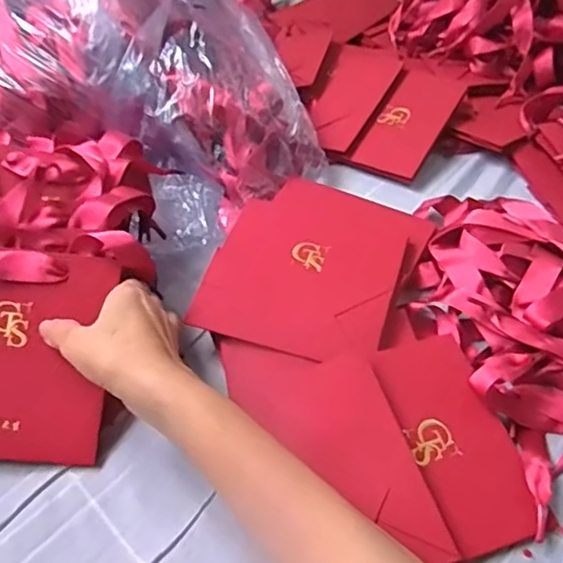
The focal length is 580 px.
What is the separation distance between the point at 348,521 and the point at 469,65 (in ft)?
1.869

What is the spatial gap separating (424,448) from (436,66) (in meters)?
0.490

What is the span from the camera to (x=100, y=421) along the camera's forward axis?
0.381m

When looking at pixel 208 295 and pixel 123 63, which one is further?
pixel 123 63

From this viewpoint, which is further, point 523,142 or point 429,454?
point 523,142

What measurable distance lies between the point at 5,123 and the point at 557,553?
1.866ft

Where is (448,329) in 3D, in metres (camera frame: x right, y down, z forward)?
(0.122, 0.036, 0.427)

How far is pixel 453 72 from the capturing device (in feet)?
2.196

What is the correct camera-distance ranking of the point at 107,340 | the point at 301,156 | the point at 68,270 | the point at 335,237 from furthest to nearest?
the point at 301,156
the point at 335,237
the point at 68,270
the point at 107,340

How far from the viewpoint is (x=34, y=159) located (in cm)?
46.4

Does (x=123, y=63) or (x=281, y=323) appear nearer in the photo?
(x=281, y=323)

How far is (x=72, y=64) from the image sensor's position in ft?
1.698

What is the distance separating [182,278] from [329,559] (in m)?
0.287

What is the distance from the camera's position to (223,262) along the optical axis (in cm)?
45.5

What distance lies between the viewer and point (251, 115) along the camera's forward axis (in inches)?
20.78

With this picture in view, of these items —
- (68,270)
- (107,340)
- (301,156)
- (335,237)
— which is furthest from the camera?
(301,156)

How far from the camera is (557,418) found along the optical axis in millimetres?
385

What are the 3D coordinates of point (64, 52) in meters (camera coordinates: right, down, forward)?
(-0.189, -0.199, 0.519)

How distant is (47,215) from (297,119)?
251 millimetres

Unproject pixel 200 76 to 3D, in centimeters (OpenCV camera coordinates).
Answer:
(-7.0, -17.6, 51.5)

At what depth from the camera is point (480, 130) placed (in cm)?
60.7

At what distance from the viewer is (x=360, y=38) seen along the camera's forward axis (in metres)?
0.775

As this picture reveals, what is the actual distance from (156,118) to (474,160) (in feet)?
1.045
